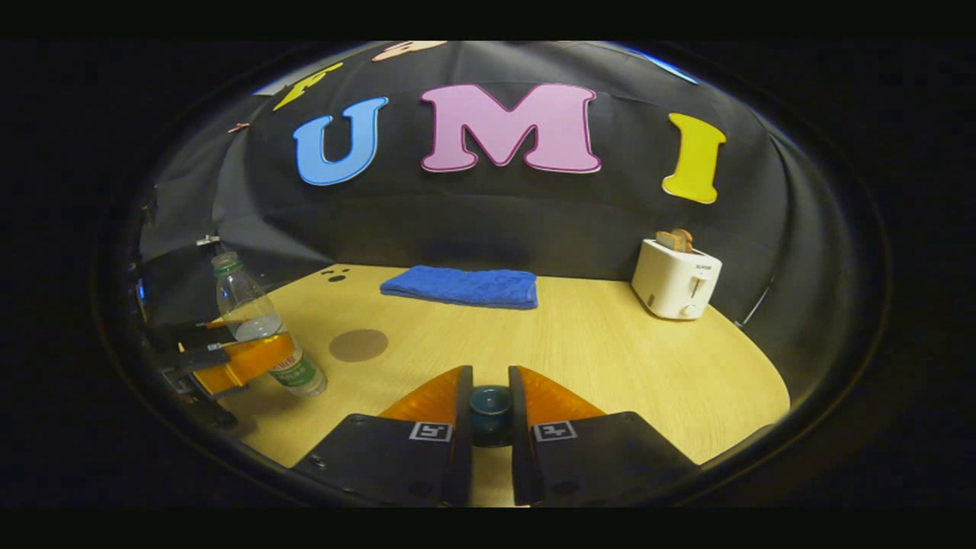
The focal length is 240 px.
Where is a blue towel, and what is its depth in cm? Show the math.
Position in the image: (459, 287)
Edges: (385, 281), (536, 291)
Apparent size = √((536 − 385)² + (291 − 281)²) = 151 px
Physical size ≈ 36.0 cm
Depth = focal length × physical size ÷ apparent size = 240 × 36.0 ÷ 151 = 57.2 cm
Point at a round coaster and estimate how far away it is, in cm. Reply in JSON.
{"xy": [357, 345], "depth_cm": 35.6}
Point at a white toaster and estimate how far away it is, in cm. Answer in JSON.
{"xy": [676, 279], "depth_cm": 40.0}
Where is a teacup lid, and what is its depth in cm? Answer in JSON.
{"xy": [490, 402], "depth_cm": 10.6}
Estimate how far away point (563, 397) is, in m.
0.098
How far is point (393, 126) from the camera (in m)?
0.462
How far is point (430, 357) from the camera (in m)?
0.345
